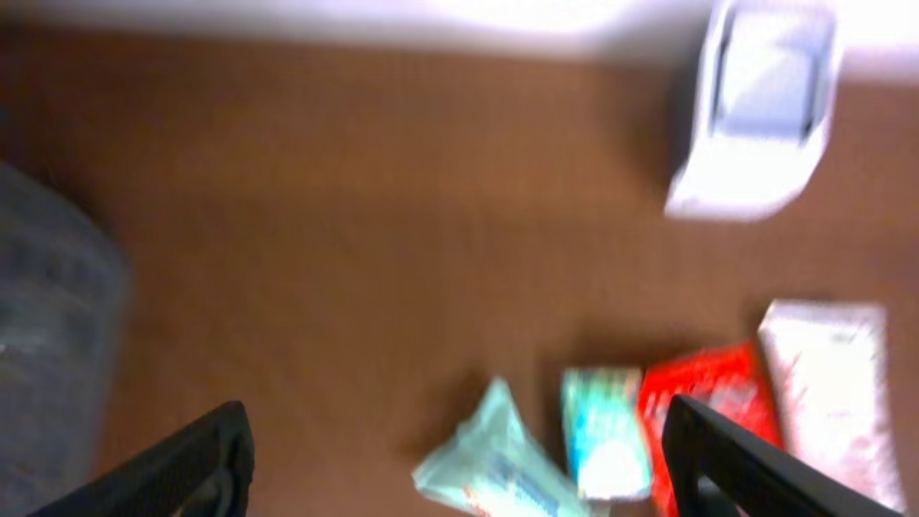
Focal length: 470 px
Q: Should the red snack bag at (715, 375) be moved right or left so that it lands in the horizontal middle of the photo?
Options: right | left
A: left
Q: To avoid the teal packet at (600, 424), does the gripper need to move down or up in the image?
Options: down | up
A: up
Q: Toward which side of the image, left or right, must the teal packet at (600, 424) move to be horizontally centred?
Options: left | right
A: left
